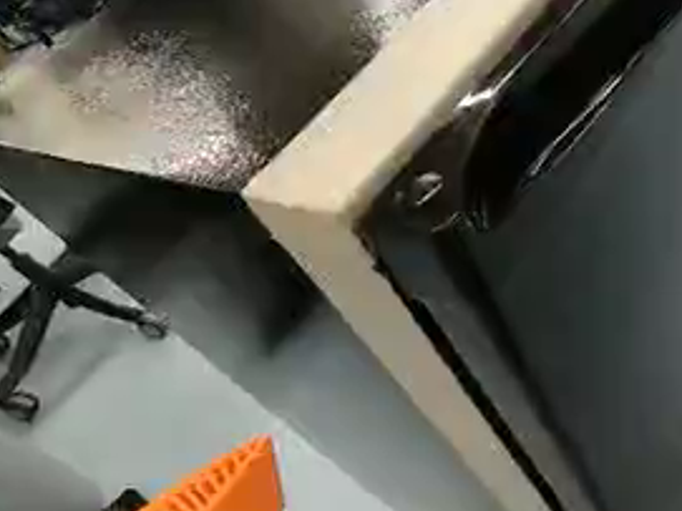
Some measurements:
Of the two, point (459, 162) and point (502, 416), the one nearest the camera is point (459, 162).
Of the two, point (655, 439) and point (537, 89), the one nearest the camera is point (537, 89).
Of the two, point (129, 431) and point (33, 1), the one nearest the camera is point (129, 431).
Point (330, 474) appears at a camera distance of 111.1 centimetres.
